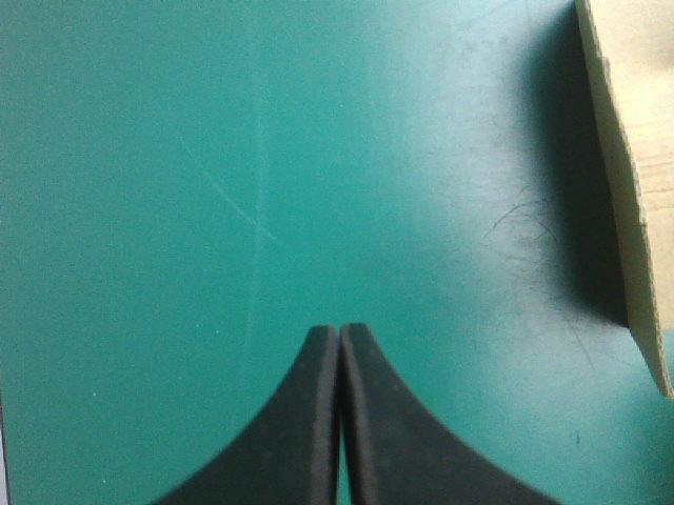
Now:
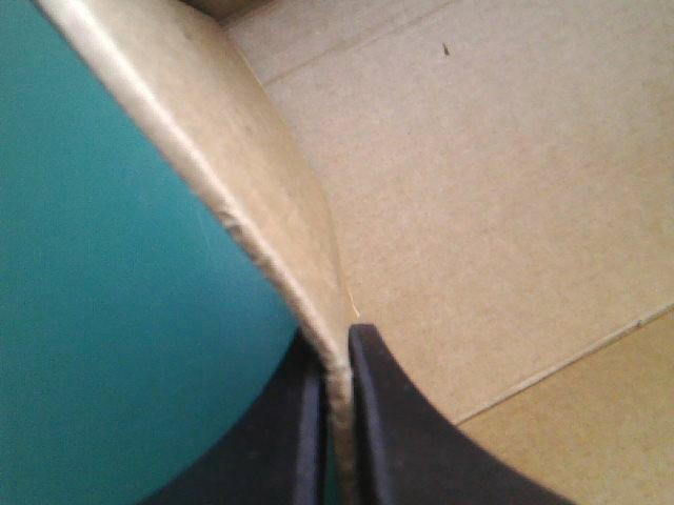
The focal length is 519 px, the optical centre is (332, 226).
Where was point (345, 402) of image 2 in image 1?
moved
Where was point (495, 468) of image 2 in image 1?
on the gripper
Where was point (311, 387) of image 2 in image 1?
on the gripper
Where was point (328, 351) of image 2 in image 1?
moved
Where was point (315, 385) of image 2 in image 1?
on the gripper
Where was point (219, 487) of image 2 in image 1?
on the gripper
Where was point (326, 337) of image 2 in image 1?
moved
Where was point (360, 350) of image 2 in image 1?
on the gripper
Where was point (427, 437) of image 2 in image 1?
on the gripper
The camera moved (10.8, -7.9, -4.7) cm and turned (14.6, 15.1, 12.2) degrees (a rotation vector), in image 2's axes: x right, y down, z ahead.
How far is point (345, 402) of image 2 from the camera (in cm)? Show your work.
Same point in image 1: it moved, so can't triangulate
Estimated depth: about 9.4 cm
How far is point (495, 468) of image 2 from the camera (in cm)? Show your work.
Same point in image 1: it moves with the camera, so can't triangulate
Estimated depth: about 6.4 cm
